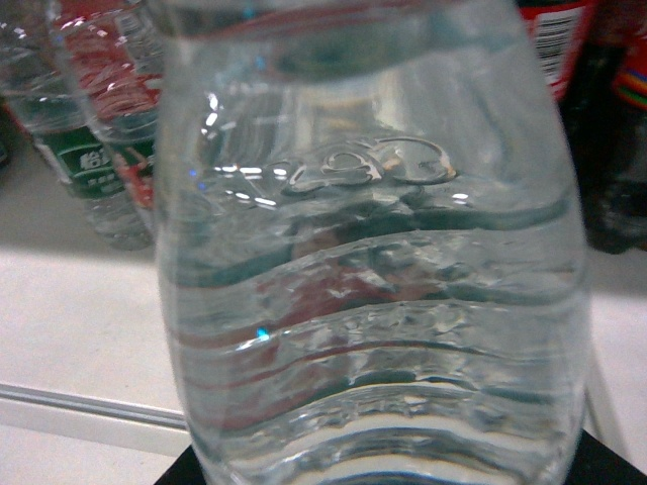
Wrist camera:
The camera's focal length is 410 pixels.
Distance of pixel (69, 314) from the lens?
(1) 71 mm
(2) 116 mm
(3) 317 mm
(4) 192 mm
(3)
Find the real distance, not the image one, between pixel (63, 389) and pixel (155, 394).
(1) 44 mm
(2) 102 mm
(3) 67 mm
(3)
Which has the larger depth value, pixel (155, 394) or pixel (112, 204)?
(1) pixel (112, 204)
(2) pixel (155, 394)
(1)
how far between pixel (112, 204) and pixel (596, 341)
(1) 197 mm
(2) 348 mm
(3) 111 mm
(2)
Quick check: how far is pixel (7, 27) from pixel (21, 269)?
(1) 361 mm
(2) 213 mm
(2)
Depth check: which is nearer the camera, pixel (21, 269) or pixel (63, 389)?
(1) pixel (21, 269)
(2) pixel (63, 389)
(2)
distance camera pixel (596, 341)
(1) 373 mm
(2) 249 mm
(2)
